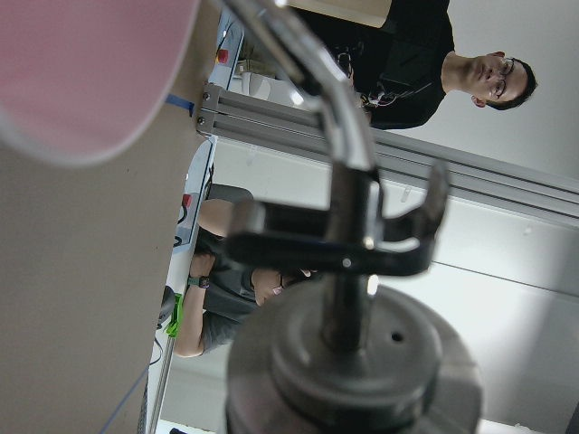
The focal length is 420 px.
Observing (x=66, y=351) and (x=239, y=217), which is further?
(x=66, y=351)

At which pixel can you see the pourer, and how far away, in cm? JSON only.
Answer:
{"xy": [344, 136], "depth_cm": 13.3}

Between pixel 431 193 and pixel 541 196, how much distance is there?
510mm

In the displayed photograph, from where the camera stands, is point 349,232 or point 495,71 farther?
point 495,71

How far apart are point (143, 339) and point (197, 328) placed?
0.794m

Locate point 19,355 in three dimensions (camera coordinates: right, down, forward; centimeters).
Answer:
(-18.3, 9.5, 28.1)

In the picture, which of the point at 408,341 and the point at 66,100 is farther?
the point at 408,341

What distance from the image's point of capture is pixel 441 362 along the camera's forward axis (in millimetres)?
154

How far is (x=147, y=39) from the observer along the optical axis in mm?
98

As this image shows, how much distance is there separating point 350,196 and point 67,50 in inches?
3.40

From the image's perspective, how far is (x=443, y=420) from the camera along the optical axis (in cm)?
14.1

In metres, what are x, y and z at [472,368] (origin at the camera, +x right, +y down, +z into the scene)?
(0.069, 0.058, 0.159)

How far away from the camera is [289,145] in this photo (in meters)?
0.561

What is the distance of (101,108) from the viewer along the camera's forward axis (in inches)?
3.47

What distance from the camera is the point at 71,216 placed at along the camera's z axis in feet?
1.003

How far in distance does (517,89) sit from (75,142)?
1.703 meters

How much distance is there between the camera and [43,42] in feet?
0.330

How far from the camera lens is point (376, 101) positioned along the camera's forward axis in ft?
4.121
